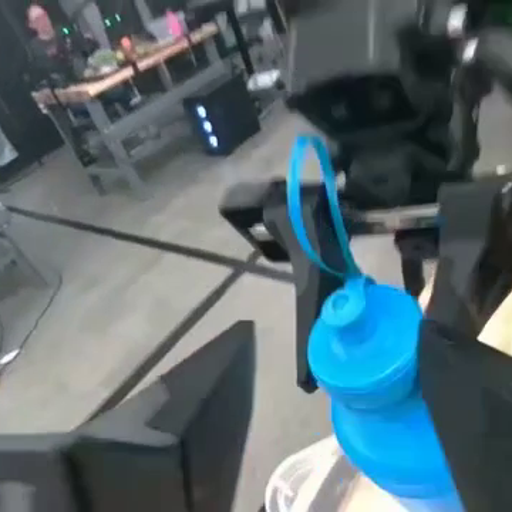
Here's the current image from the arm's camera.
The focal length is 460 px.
jaw tip to the bottle at (x=361, y=353) distance	45 mm
